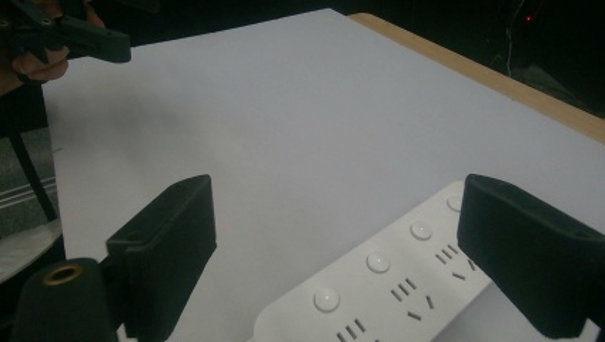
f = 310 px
What's the camera depth reading for the point at x=42, y=237?
0.31 meters.
What's the z-distance of the point at x=270, y=46 from the camera?
0.49 meters.
I'm wondering how far the point at x=42, y=237 is from the point at x=474, y=138.
0.47 meters.
How far is the point at x=270, y=46 located from the point at x=447, y=137?
0.30 meters.
